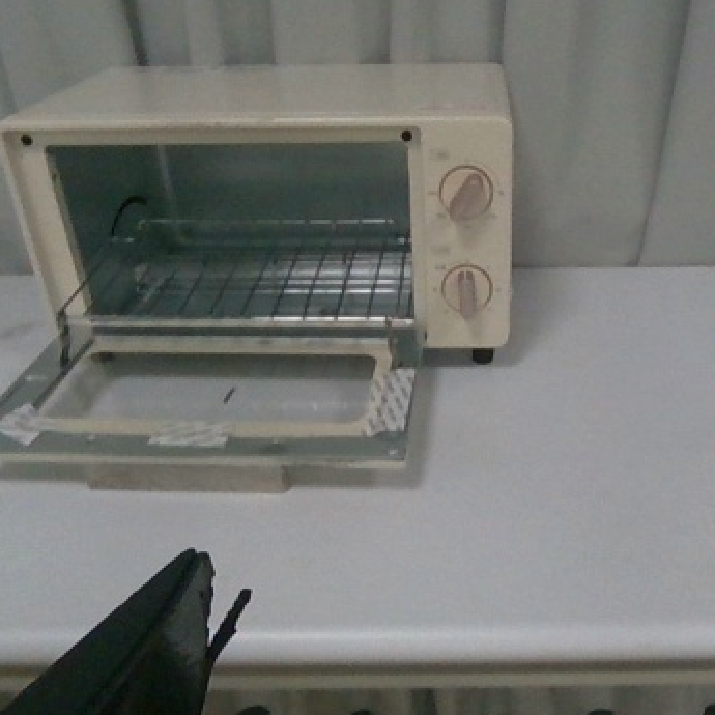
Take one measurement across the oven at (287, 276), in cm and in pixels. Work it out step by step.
Physical size ≈ 34.6 cm
Opposite edges: (38, 276), (508, 276)
Size in pixels = 508 - 38 = 470 px
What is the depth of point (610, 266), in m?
0.795
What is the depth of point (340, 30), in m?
0.688
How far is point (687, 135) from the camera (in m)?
0.719
